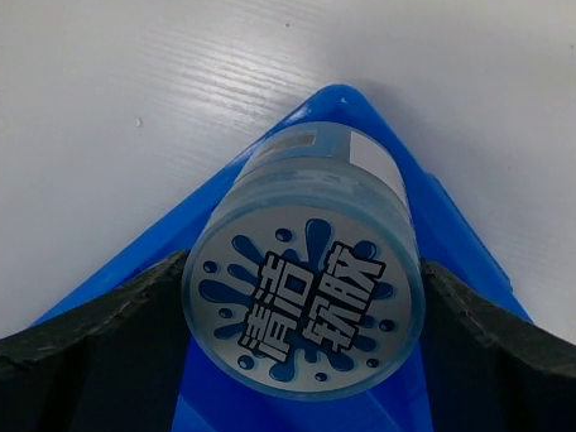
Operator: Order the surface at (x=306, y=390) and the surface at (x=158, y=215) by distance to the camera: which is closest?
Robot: The surface at (x=306, y=390) is nearer the lens.
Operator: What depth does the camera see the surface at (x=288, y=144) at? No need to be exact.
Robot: The camera is 0.15 meters from the surface at (x=288, y=144).
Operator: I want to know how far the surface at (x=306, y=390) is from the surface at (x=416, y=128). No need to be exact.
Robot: About 0.19 meters.
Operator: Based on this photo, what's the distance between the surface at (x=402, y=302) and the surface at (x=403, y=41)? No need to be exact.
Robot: Looks like 0.20 meters.
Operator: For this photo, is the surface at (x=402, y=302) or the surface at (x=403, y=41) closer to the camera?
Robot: That would be the surface at (x=402, y=302).
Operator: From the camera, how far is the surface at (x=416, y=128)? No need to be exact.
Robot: It's 0.29 meters away.
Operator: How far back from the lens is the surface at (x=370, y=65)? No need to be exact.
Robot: 0.28 meters or so.
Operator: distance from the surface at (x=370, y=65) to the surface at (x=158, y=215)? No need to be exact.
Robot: Approximately 0.16 meters.
